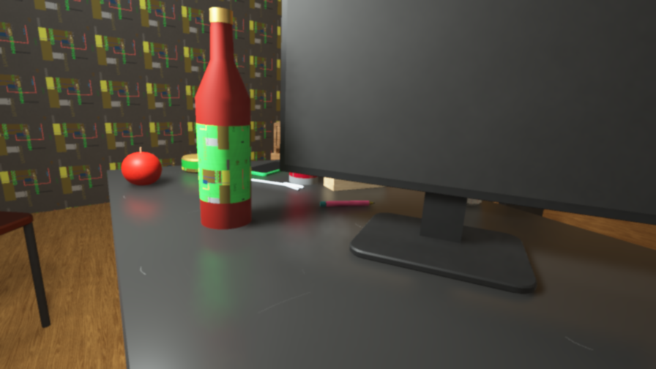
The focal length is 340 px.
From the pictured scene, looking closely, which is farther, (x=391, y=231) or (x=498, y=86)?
(x=391, y=231)

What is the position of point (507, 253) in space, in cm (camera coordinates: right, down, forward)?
(23.3, 9.0, 43.9)

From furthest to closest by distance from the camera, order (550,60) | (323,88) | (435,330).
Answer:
(323,88)
(550,60)
(435,330)

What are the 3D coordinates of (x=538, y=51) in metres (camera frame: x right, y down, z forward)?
(0.235, -0.148, 0.376)

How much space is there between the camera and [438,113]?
43.0cm

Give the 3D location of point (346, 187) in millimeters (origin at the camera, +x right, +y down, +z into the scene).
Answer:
(41, 6, 737)

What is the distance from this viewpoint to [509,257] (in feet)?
1.406

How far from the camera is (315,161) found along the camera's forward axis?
51.1 cm

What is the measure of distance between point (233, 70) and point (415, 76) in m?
0.245

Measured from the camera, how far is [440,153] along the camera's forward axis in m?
0.439

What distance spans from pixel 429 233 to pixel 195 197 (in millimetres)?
427

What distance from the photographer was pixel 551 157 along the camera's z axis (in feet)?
1.289

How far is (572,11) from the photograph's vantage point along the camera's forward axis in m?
0.358

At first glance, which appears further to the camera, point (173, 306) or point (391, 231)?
point (391, 231)

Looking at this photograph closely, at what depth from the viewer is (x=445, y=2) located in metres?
0.401

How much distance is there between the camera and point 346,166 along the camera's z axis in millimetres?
493

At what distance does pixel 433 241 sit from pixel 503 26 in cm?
27.6

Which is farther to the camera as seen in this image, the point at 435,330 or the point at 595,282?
the point at 595,282

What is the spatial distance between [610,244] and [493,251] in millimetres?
222

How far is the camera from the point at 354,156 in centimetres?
48.5

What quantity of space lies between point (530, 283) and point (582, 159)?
0.502ft

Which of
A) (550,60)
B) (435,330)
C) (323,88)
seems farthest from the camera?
(323,88)

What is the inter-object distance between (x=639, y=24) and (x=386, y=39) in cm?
25.7
